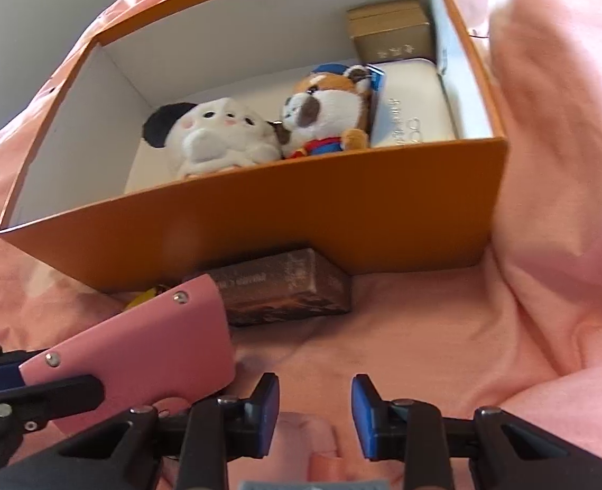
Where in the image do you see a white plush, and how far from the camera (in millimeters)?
(212,136), 234 millimeters

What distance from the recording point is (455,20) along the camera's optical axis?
7.06 inches

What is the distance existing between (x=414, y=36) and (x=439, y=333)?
0.213 m

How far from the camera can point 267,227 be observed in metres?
0.196

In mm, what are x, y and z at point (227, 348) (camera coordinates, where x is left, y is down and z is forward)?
(39, 54, 201)

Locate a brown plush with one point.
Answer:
[331,110]

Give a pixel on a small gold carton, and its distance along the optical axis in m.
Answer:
(389, 33), 0.259 m

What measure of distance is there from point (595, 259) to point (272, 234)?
0.158 meters

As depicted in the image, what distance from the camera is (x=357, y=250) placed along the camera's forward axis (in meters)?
0.213

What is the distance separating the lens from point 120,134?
0.349 m

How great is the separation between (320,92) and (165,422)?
209 mm

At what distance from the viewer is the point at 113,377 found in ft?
0.545

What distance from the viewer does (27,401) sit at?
12.6cm

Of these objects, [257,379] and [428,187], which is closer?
[428,187]

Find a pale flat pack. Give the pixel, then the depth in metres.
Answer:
[420, 107], 0.254 metres

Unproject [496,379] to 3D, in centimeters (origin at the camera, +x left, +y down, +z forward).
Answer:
(-9.4, 6.3, 16.7)

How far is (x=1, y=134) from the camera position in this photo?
343 mm

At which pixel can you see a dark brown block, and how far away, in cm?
(286, 287), 20.1 cm

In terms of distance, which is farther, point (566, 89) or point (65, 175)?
point (65, 175)

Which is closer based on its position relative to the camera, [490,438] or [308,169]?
[490,438]

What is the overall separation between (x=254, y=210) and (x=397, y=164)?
0.227ft

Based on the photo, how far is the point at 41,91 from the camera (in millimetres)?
534
